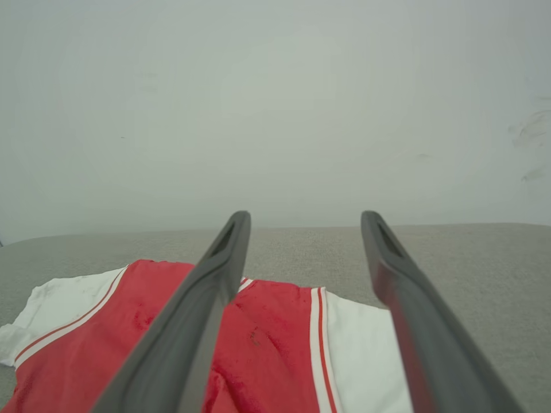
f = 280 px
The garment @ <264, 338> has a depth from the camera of twenty-five centimetres.
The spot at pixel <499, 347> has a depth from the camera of twenty-two centimetres.
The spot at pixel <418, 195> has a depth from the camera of fifty-six centimetres.
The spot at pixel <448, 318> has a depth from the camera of six centimetres.
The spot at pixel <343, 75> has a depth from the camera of fifty centimetres.
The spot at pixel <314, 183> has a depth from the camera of sixty centimetres.
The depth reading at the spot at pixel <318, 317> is twenty-seven centimetres.
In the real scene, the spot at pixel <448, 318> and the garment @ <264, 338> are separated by twenty-one centimetres, point to point.
